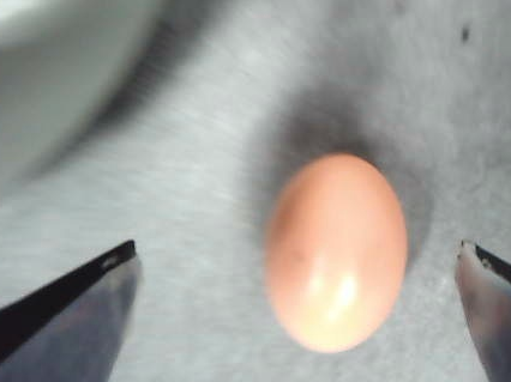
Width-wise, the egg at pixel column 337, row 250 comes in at 0.043 meters.
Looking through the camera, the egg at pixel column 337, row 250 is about 0.155 meters away.
